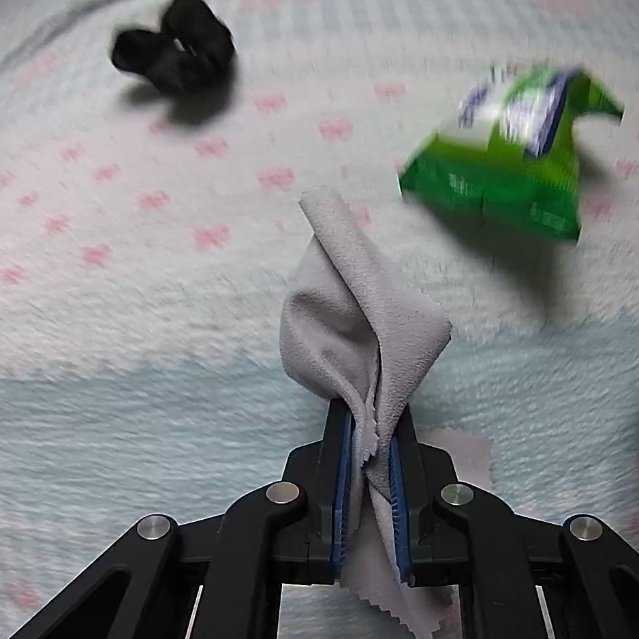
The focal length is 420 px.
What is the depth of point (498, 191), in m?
0.146
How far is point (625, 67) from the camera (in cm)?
22.6
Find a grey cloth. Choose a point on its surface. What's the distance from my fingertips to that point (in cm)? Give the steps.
Where the fingertips would meet: at (369, 425), depth ≈ 13.1 cm
Grey cloth: at (360, 337), depth ≈ 11.7 cm
Forward = object depth - fingertip depth = 11.7 - 13.1 = -1.4 cm
Right of the fingertips ≈ -0.3 cm
Down from the fingertips ≈ -2.9 cm
Distance = √(forward² + right² + down²) = √((-1.4)² + (-0.3)² + (-2.9)²) = 3.2 cm
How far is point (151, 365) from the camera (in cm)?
16.4
